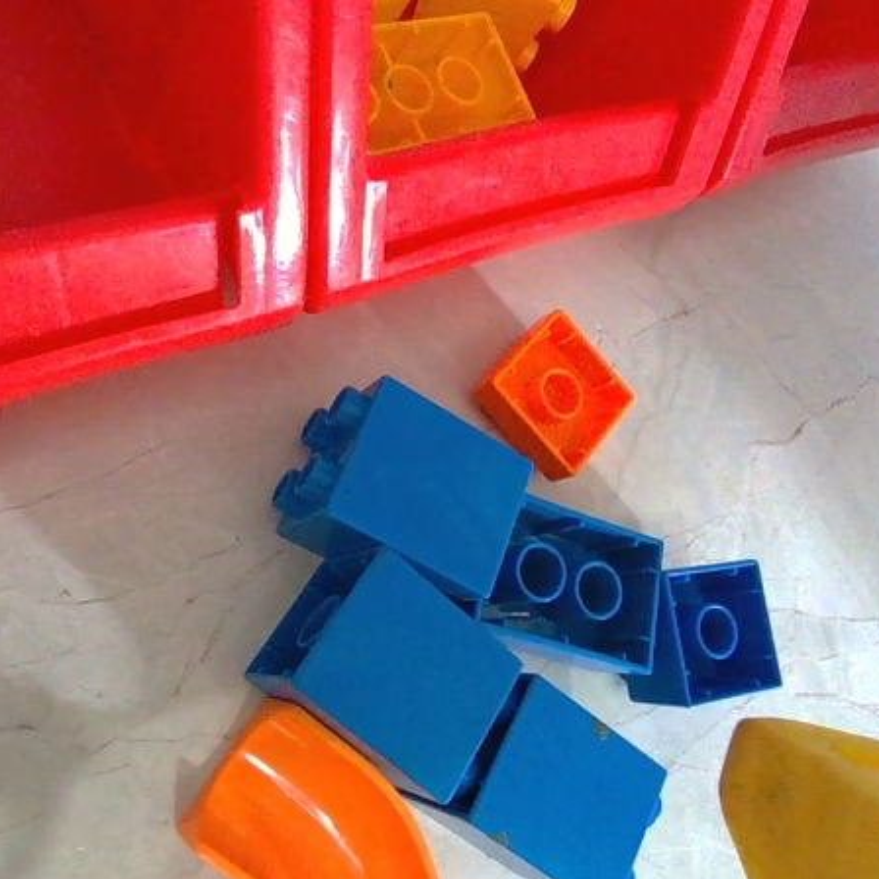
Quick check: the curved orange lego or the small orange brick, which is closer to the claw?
The curved orange lego.

